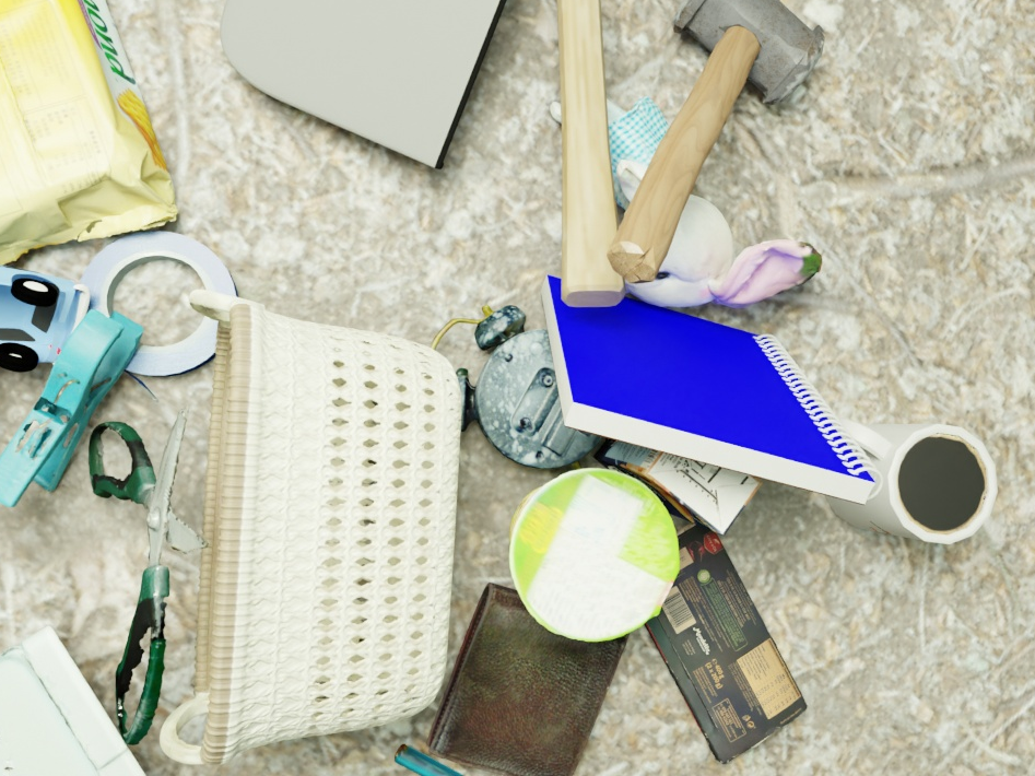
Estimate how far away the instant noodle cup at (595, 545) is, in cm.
62.0
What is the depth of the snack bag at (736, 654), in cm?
67.9
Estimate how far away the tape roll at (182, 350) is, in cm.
62.8
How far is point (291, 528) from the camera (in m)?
0.493
